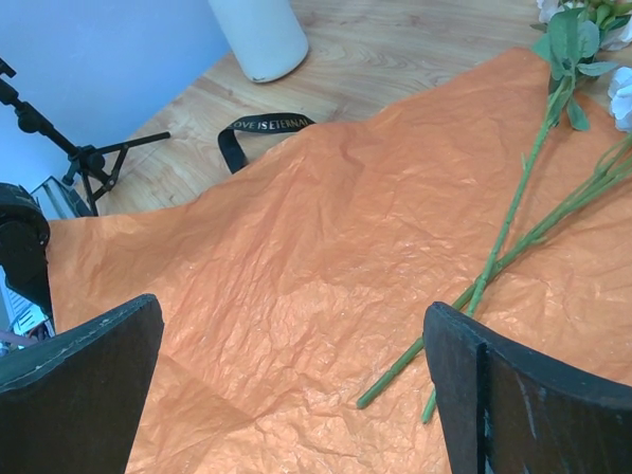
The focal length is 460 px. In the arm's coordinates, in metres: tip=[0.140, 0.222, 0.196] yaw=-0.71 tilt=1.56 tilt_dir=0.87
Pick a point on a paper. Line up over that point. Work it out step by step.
Paper: at (295, 269)
Spot straight below the gripper: (413, 452)
Error right in the image ≈ -0.081 m
Error up in the image ≈ 0.160 m
Image right, in the arm's axes = (cos(yaw), sin(yaw)) = (cos(-0.71), sin(-0.71)) = (0.758, -0.652)
Image up, in the arm's axes = (-sin(yaw), cos(yaw)) = (0.652, 0.758)
Move = error right × image right + error up × image up = -0.081 × (0.758, -0.652) + 0.160 × (0.652, 0.758) = (0.043, 0.174) m
New position = tip + move = (0.140, 0.222) + (0.043, 0.174) = (0.183, 0.396) m
Distance to move = √(0.043² + 0.174²) = 0.179 m
Lined up before the move (within 0.02 m)? 0.179 ≥ 0.02, so no
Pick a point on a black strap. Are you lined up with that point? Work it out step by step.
Black strap: at (274, 122)
Spot straight below the gripper: (413, 452)
Error right in the image ≈ -0.112 m
Error up in the image ≈ 0.386 m
Image right, in the arm's axes = (cos(yaw), sin(yaw)) = (cos(-0.71), sin(-0.71)) = (0.758, -0.652)
Image up, in the arm's axes = (-sin(yaw), cos(yaw)) = (0.652, 0.758)
Move = error right × image right + error up × image up = -0.112 × (0.758, -0.652) + 0.386 × (0.652, 0.758) = (0.167, 0.366) m
New position = tip + move = (0.140, 0.222) + (0.167, 0.366) = (0.307, 0.588) m
Distance to move = √(0.167² + 0.366²) = 0.402 m
Lined up (within 0.02 m)? 0.402 ≥ 0.02, so no
